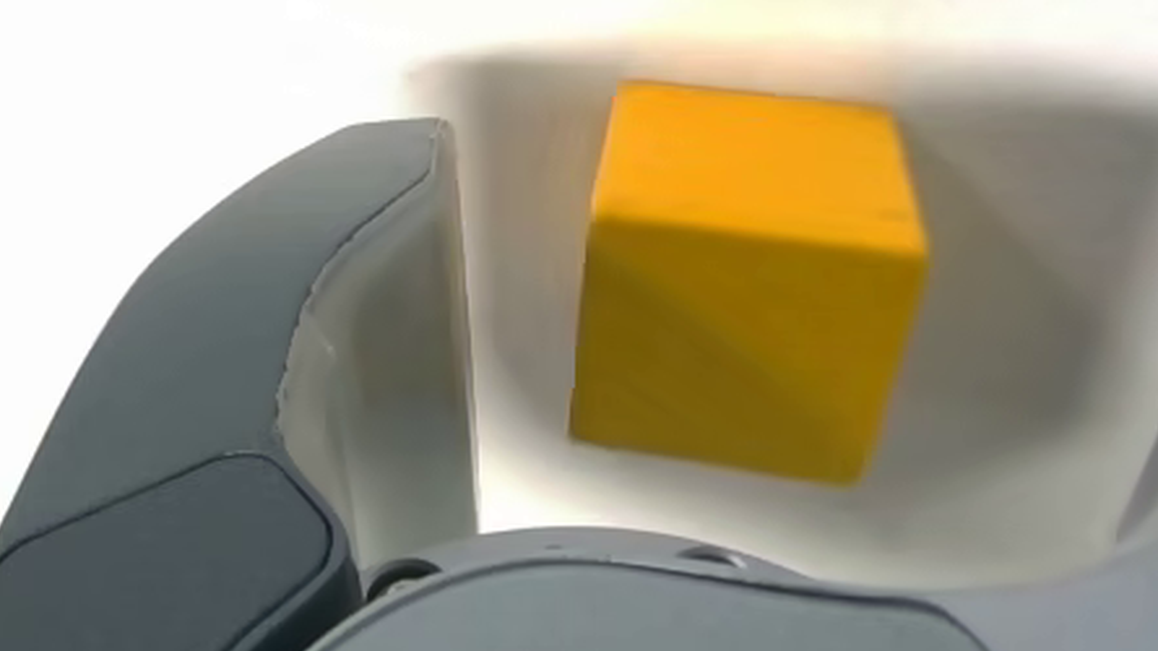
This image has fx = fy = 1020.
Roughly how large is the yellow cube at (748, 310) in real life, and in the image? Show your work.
Actual span ≈ 5.5 cm
Edge pixels: (726, 468), (779, 96)
Span in the image = √((779 − 726)² + (468 − 96)²) = 376 px
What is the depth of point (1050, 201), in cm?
15.2
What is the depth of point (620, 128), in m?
0.143
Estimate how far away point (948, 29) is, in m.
0.143
